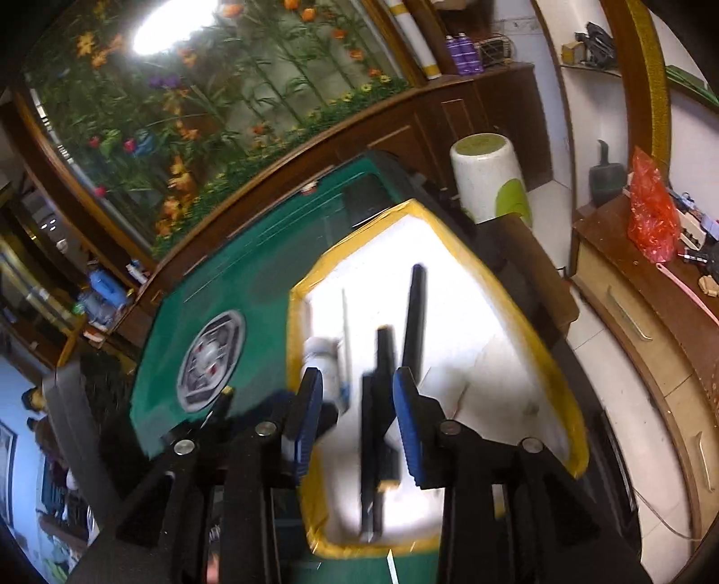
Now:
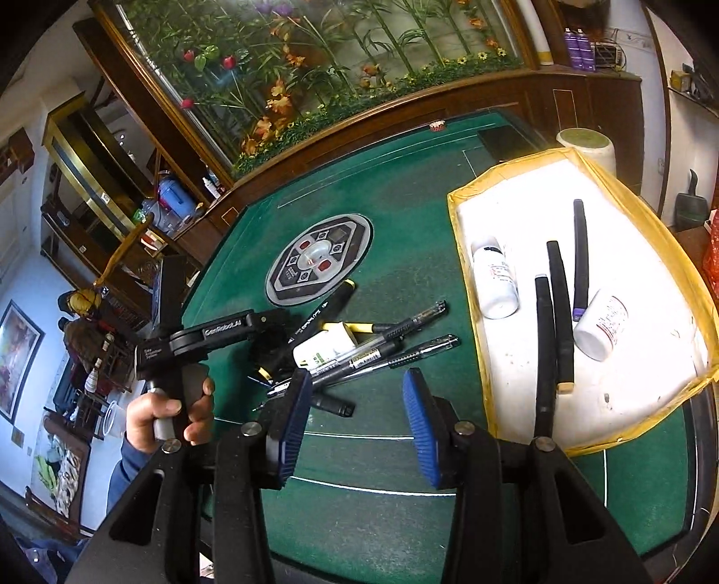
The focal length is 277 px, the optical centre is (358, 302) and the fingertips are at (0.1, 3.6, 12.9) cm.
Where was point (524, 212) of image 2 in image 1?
[364, 291]
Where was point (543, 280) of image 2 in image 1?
[367, 377]
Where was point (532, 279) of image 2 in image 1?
[360, 377]
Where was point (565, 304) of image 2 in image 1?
[387, 403]
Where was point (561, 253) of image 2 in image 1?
[394, 336]
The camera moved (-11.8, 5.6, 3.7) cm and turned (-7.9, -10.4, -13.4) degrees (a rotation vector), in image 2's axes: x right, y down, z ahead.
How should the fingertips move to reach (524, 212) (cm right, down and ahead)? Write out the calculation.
Match in image 1: (364, 291)
Lens distortion: too large to triangulate
Estimated depth: about 25.8 cm
Right of the camera: about 18.6 cm
Down from the camera: about -10.1 cm
Offset = (right, down, depth) - fingertips = (18.6, -10.1, 25.8) - (0.1, 3.6, 12.9) = (18.5, -13.7, 12.9) cm
Would the fingertips close on that exact spot? no
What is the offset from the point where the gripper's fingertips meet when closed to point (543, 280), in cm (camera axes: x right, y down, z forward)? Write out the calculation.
Match in image 1: (367, 377)
Lens distortion: too large to triangulate
Estimated depth: about 19.5 cm
Right of the camera: about 15.6 cm
Down from the camera: about -1.8 cm
Offset = (right, down, depth) - fingertips = (15.6, -1.8, 19.5) - (0.1, 3.6, 12.9) = (15.5, -5.4, 6.6) cm
Would the fingertips close on that exact spot? no
